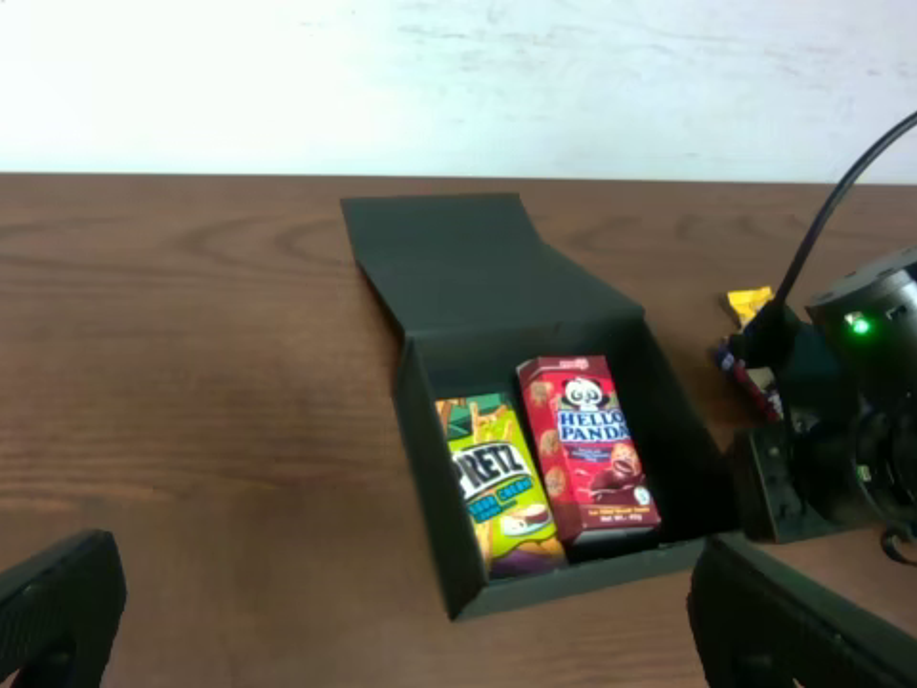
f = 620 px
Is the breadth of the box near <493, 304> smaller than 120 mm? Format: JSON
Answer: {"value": false}
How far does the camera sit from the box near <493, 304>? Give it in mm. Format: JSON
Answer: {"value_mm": 501}
